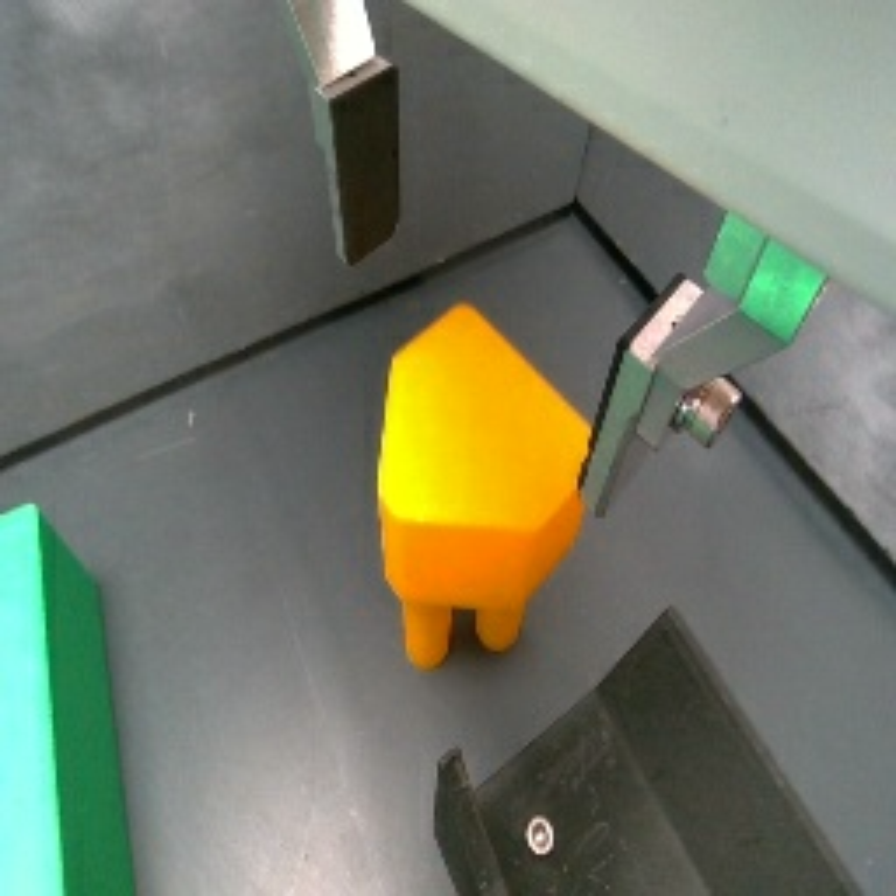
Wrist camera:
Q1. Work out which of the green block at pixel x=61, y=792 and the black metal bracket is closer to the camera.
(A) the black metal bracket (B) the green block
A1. B

